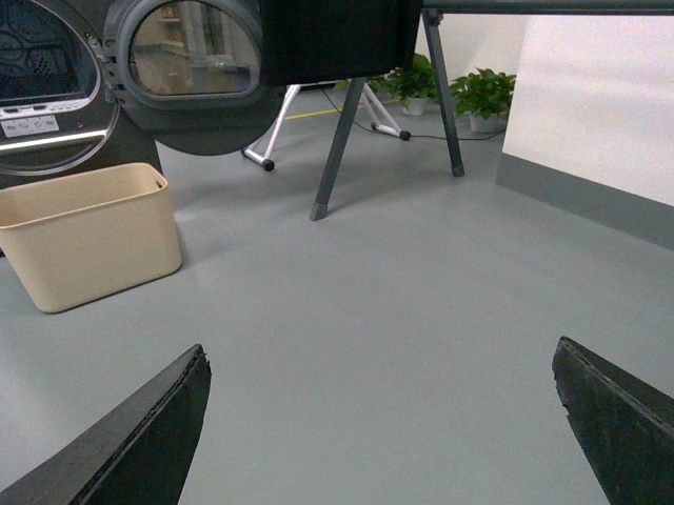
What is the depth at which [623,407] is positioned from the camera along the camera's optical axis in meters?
0.077

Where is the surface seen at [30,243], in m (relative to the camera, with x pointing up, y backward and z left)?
(0.029, -0.863, 0.639)

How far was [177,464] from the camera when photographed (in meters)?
0.085

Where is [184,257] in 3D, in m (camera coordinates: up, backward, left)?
(0.001, -1.144, 0.416)

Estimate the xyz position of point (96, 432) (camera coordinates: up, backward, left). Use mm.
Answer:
(-30, -72, 42)

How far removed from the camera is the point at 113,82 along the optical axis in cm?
104.9

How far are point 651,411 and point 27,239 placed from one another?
3.448ft

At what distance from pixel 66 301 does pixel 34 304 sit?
0.316 ft

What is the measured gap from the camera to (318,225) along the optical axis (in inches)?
51.86

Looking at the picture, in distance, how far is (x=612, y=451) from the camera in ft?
0.267

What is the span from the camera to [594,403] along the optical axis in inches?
3.35

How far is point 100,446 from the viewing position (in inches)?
2.66

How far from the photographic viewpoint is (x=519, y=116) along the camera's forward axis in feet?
4.655

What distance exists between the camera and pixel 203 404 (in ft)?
0.318
